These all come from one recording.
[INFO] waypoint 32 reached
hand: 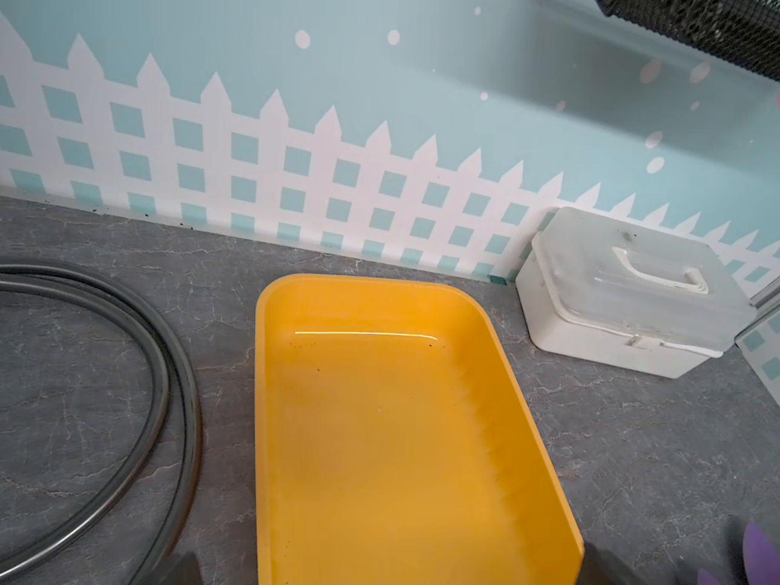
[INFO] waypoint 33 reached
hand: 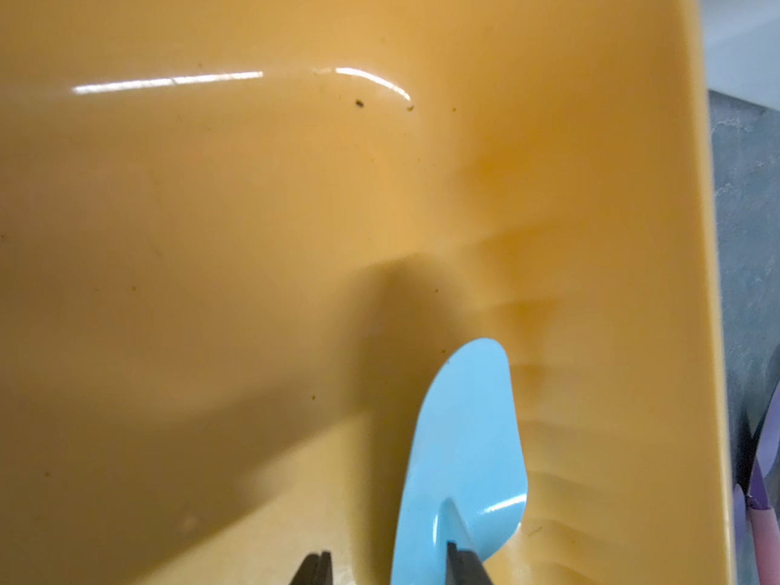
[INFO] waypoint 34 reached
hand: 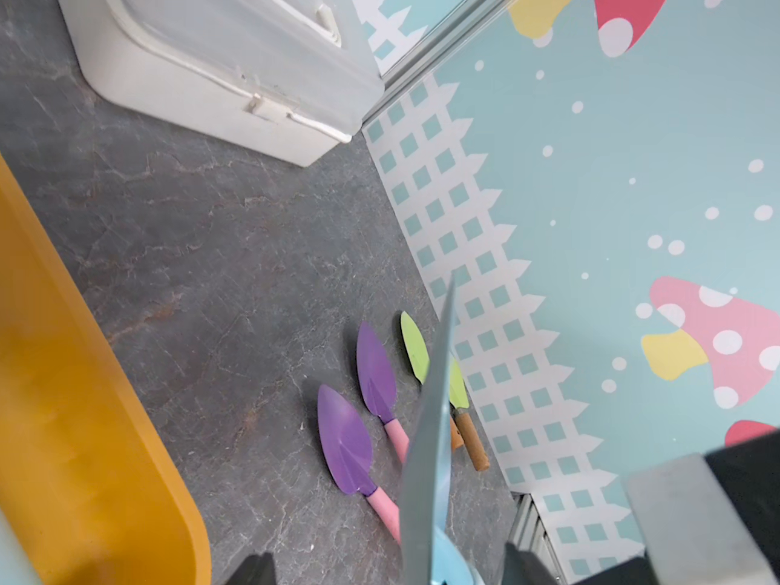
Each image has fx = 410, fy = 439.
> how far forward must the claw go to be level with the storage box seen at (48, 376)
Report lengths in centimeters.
11.2
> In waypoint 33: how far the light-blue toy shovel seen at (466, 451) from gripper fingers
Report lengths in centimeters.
5.3
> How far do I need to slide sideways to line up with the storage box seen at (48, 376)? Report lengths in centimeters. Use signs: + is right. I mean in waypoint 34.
-16.6
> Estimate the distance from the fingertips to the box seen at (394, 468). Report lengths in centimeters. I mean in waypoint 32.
29.7
